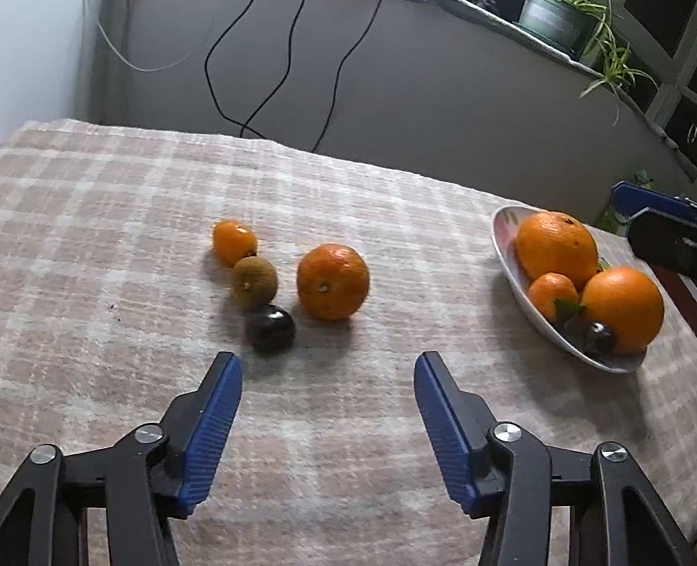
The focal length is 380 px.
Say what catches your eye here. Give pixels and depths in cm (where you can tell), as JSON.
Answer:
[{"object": "small kumquat", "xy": [234, 241], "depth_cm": 20.4}, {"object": "mandarin", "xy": [333, 283], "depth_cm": 18.8}, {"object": "brown kiwi-like fruit", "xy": [253, 283], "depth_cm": 18.7}, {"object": "dark plum", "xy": [270, 328], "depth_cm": 17.7}, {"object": "floral plate", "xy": [506, 245]}, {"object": "potted plant", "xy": [558, 12], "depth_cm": 51.4}]

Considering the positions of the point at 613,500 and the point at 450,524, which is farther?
the point at 450,524

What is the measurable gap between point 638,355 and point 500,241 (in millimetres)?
151

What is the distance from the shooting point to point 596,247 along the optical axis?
0.860 ft

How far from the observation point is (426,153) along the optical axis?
0.666 meters

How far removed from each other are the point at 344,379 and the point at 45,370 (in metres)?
0.146

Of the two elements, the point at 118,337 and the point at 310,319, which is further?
the point at 310,319

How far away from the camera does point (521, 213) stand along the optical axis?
1.050ft

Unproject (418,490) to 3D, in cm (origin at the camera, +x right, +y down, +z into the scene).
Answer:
(3.3, 9.5, 15.4)

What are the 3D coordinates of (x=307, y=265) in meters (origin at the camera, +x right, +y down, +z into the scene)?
(-0.021, -0.009, 0.191)

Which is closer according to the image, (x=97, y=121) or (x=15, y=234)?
(x=15, y=234)

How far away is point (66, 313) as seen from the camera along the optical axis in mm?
151

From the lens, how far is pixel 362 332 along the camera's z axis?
0.210 metres

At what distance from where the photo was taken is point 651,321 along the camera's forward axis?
21.0 cm

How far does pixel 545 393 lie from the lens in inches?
8.66

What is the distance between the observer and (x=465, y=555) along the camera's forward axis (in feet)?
0.440

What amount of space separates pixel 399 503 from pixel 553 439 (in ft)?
0.367

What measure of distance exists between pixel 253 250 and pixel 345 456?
121mm
